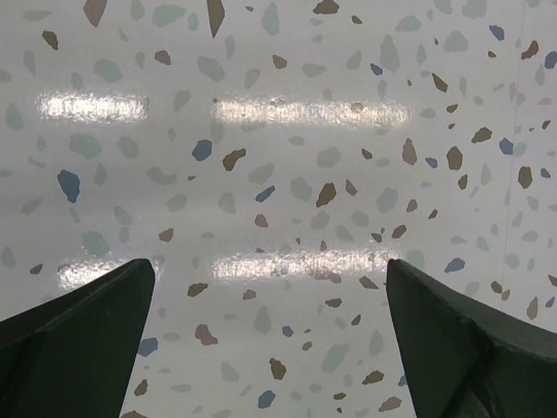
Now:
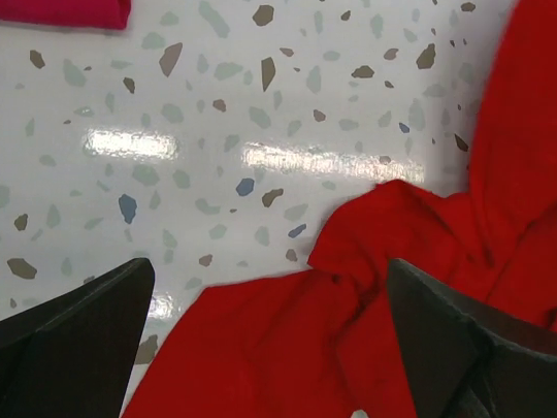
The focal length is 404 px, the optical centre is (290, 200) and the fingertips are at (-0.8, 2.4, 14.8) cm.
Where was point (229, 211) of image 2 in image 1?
[187, 178]
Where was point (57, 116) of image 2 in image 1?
out of view
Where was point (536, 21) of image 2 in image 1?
out of view
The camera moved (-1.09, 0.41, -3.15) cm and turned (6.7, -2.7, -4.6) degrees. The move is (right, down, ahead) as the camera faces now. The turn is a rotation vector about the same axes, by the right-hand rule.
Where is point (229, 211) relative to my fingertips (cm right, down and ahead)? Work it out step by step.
In image 1: (187, 178)
Lens distortion: small
Corrected for the turn = (187, 178) rotated by (-6.7, 2.7, 4.6) degrees = (207, 218)
Disparity in x = 207 − 229 = -22 px
Pixels from centre = 207 − 290 = -83 px
Depth = (focal length × move right − pixels from centre × move ahead) / disparity = (404 × (-1.09) − (-83) × (-3.15)) / (-22) = (-440.36 − 261.45) / (-22) = -701.81 / (-22) = 31.9 cm
Right of the camera = (x − centre x) × depth / focal length = (229 − 290) × 31.9 / 404 = -4.8 cm
Down from the camera = (y − centre y) × depth / focal length = (211 − 200) × 31.9 / 404 = 0.9 cm
Offset = (right, down, depth) − fingertips = (-4.8, 0.9, 31.9) − (-0.8, 2.4, 14.8) = (-4.0, -1.5, 17.1) cm
Between the fingers? no
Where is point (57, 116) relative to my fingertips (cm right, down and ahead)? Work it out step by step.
In image 1: out of view, so can't triangulate
Estimated depth ≈ 28.9 cm
Right of the camera ≈ -16.9 cm
Down from the camera ≈ -6.1 cm
Offset = (right, down, depth) − fingertips = (-16.9, -6.1, 28.9) − (-0.8, 2.4, 14.8) = (-16.1, -8.5, 14.1) cm
Between the fingers? no
